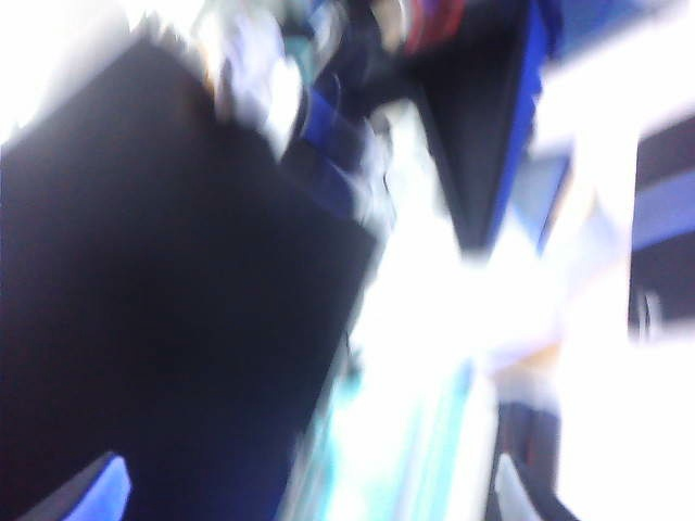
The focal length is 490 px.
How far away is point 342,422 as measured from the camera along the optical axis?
0.551m

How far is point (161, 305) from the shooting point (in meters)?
0.377

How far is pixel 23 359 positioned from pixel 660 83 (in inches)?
29.78

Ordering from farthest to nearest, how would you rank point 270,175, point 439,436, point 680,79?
point 680,79 > point 270,175 > point 439,436

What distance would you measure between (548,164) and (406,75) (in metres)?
0.086

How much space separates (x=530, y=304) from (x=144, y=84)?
15.47 inches

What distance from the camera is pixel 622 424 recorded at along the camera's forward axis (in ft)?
1.365

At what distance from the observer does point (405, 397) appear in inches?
19.35

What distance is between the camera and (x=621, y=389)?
1.433ft

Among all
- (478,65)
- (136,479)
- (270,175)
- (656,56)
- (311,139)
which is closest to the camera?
(478,65)

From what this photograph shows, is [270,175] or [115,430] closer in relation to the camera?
[115,430]

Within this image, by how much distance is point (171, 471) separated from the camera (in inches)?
13.55

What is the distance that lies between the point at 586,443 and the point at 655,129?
1.293ft

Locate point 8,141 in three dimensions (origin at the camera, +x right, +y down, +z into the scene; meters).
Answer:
(-0.245, -0.085, 0.347)

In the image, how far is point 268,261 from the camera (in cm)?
44.9

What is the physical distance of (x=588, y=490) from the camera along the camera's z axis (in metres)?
0.405

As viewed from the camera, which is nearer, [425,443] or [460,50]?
[460,50]

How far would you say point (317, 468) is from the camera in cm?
51.1

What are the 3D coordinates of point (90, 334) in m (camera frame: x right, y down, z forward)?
(-0.183, 0.050, 0.341)

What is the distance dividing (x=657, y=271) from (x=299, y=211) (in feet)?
1.155

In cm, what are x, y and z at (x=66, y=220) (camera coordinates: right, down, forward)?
(-20.8, -2.9, 35.5)

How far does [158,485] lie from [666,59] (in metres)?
0.780

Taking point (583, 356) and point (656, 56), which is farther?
point (656, 56)
